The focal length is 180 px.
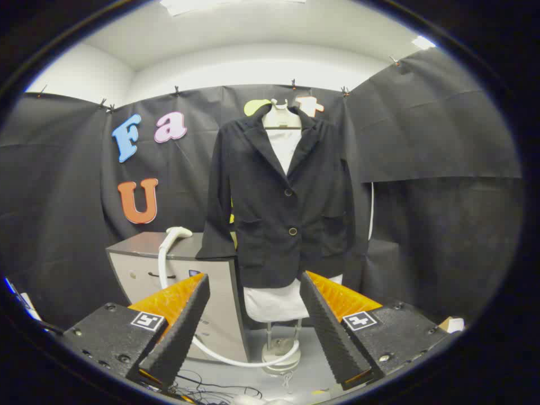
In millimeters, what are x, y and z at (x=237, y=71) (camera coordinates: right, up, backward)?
(-206, 1061, -920)

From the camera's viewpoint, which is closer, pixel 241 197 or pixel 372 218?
pixel 241 197

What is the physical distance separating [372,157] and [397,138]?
23.7 centimetres

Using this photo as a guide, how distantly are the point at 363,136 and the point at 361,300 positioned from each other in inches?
44.86

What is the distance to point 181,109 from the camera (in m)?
0.850

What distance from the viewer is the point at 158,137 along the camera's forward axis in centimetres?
83.8

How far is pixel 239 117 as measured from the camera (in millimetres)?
932

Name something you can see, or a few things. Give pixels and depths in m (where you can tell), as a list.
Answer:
- black jacket [281, 207]: 0.507 m
- grey cabinet [149, 244]: 0.570 m
- mannequin stand [281, 352]

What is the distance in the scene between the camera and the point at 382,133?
2.535ft

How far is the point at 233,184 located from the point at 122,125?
100.8 cm

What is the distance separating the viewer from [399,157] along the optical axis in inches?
27.15

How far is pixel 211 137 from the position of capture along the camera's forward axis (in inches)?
35.86

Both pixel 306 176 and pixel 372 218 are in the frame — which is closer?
pixel 306 176

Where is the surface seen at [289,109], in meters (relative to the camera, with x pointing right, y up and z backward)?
(0.077, 0.381, -0.565)

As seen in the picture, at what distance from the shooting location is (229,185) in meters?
0.539

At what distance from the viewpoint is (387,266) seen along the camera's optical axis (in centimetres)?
86.6

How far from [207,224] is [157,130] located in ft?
2.504

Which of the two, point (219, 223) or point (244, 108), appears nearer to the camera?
point (219, 223)
